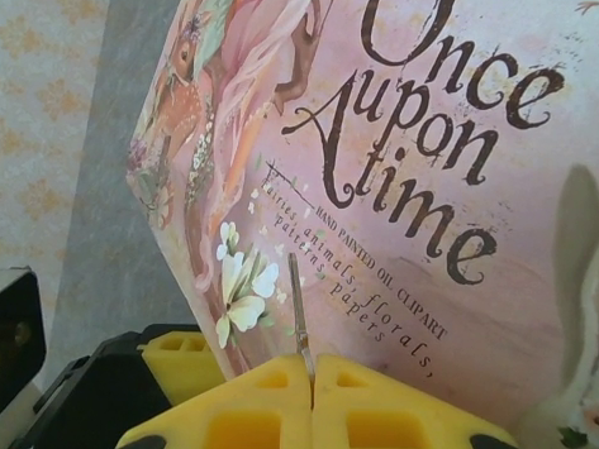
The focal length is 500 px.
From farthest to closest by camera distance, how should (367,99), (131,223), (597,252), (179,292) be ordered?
(131,223) > (179,292) > (367,99) > (597,252)

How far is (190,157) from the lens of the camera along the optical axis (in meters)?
0.181

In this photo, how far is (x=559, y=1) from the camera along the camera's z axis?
0.250 ft

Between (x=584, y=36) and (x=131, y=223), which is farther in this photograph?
(x=131, y=223)

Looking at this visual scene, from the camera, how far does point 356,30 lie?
0.116 metres

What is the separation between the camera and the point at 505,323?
0.079 meters

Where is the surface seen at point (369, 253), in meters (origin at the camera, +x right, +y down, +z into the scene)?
(0.015, 0.006, 0.104)

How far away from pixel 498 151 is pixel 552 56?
0.017 meters

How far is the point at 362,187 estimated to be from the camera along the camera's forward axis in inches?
4.28

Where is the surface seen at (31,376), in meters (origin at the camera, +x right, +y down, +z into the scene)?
(-0.100, 0.056, 0.190)

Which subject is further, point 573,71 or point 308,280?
point 308,280

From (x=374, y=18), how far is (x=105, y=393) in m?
0.188

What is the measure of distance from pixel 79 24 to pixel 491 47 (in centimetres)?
75.9

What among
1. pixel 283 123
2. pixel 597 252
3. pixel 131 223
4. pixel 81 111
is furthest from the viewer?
pixel 81 111

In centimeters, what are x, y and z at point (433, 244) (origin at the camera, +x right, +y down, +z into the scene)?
(2.5, 0.4, 9.2)

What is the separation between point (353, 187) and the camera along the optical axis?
0.365 ft

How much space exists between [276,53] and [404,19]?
0.163 feet

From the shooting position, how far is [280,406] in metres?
0.074

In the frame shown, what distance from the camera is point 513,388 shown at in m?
0.077

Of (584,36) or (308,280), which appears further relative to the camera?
(308,280)

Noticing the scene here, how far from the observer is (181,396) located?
0.726 feet

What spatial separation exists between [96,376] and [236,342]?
10.7 cm

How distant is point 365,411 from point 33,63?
75.3 cm
